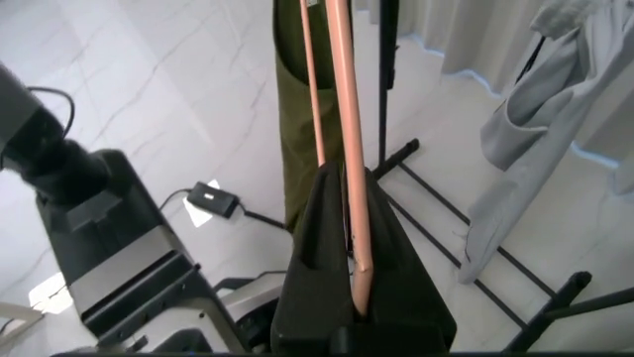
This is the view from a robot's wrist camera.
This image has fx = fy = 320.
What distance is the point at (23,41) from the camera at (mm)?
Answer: Roughly 2215 mm from the viewpoint.
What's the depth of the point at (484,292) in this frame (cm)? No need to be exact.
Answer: Maybe 105 cm.
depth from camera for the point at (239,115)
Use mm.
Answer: I'd say 1618 mm.
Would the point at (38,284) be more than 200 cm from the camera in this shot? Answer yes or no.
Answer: No.
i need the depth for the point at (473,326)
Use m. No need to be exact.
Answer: Looks like 1.01 m.
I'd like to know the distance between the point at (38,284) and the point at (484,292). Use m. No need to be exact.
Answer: Somewhere around 1.68 m.
